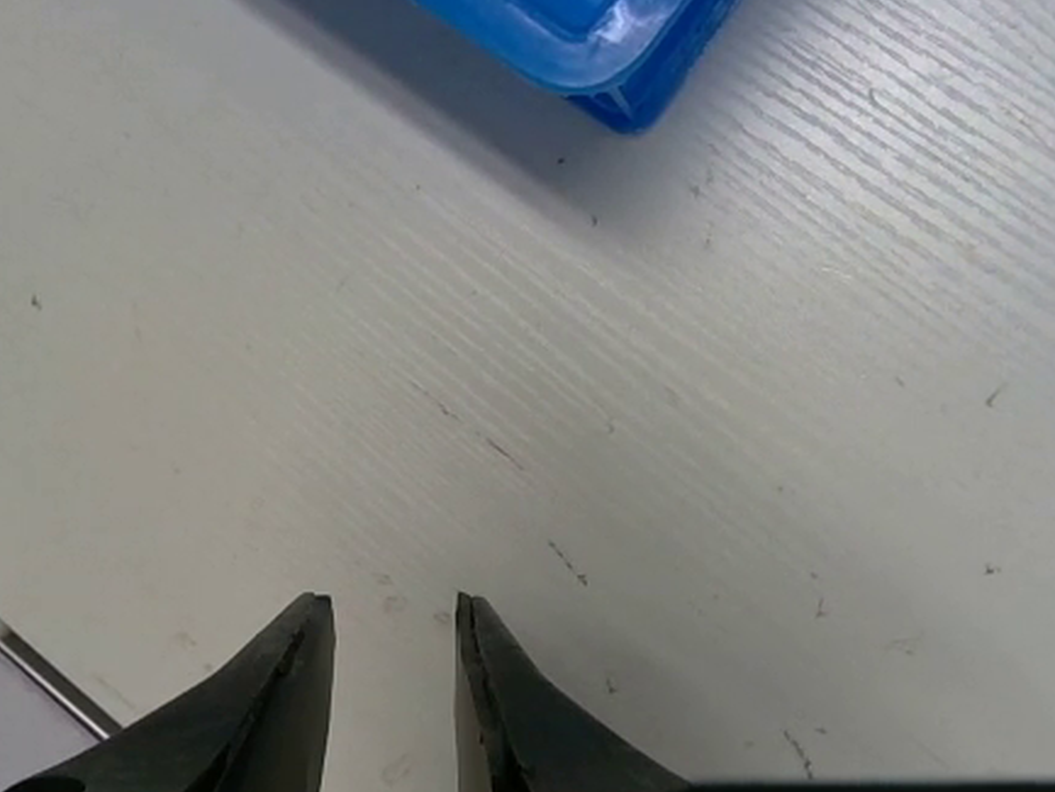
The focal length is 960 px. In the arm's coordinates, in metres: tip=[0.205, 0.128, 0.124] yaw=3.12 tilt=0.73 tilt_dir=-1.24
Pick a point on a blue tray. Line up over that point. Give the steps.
Blue tray: pixel (617, 45)
Where the gripper would land: (535, 490)
Offset right in the picture ≈ 0.028 m
Offset up in the picture ≈ 0.089 m
Picture right, in the arm's axes = (cos(yaw), sin(yaw)) = (cos(3.12), sin(3.12)) = (-1.000, 0.022)
Picture up, in the arm's axes = (-sin(yaw), cos(yaw)) = (-0.022, -1.000)
Move = offset right * picture right + offset up * picture up = 0.028 * (-1.000, 0.022) + 0.089 * (-0.022, -1.000) = (-0.030, -0.088) m
Goal = tip + move = (0.205, 0.128) + (-0.030, -0.088) = (0.175, 0.040) m
Length of the move = sqrt((-0.030)^2 + (-0.088)^2) = 0.093 m
Lined up to begin with (within 0.02 m)? 0.093 >= 0.02, so no
